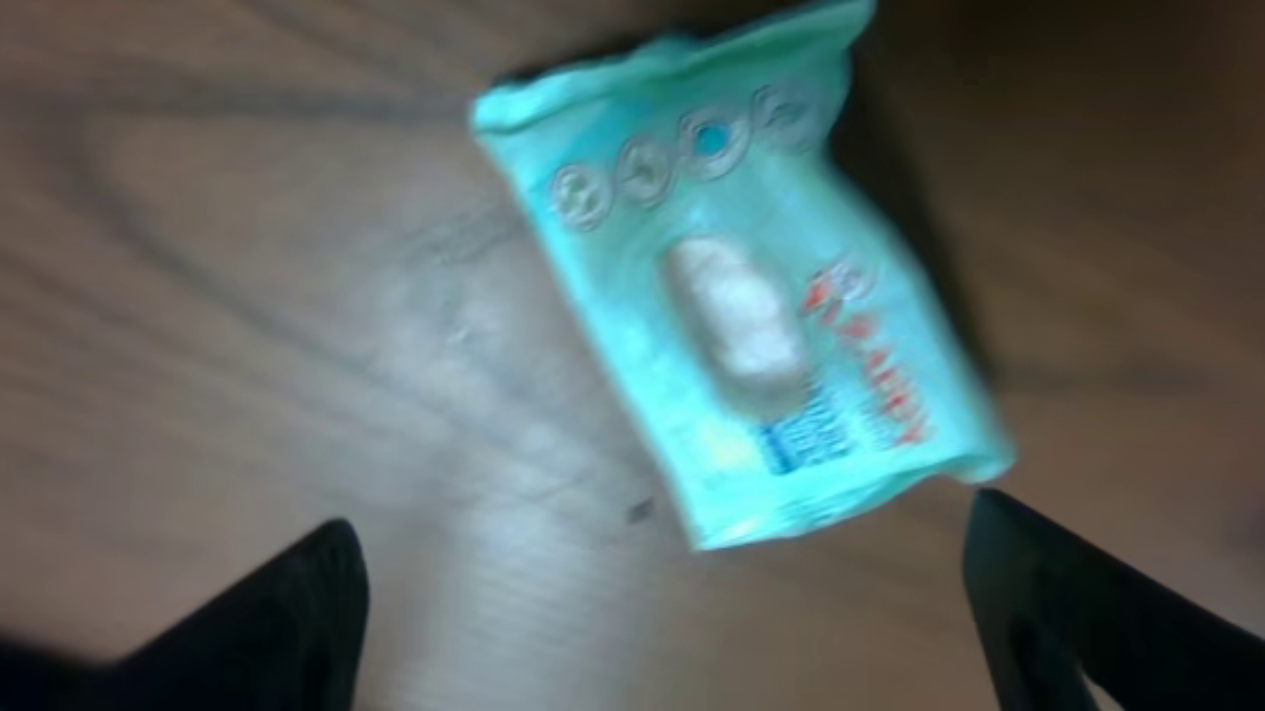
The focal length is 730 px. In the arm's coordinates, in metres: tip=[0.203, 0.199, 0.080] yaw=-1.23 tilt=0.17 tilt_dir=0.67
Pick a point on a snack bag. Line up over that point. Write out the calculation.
Snack bag: pixel (749, 294)
Spot straight below the gripper: (664, 381)
Error right in the image ≈ 0.018 m
Error up in the image ≈ 0.020 m
Image right, in the arm's axes = (cos(yaw), sin(yaw)) = (cos(-1.23), sin(-1.23)) = (0.334, -0.942)
Image up, in the arm's axes = (-sin(yaw), cos(yaw)) = (0.942, 0.334)
Move = error right × image right + error up × image up = 0.018 × (0.334, -0.942) + 0.020 × (0.942, 0.334) = (0.025, -0.010) m
New position = tip + move = (0.203, 0.199) + (0.025, -0.010) = (0.228, 0.189) m
Distance to move = √(0.025² + (-0.010)²) = 0.027 m
Lined up to begin with (within 0.02 m)? 0.027 ≥ 0.02, so no
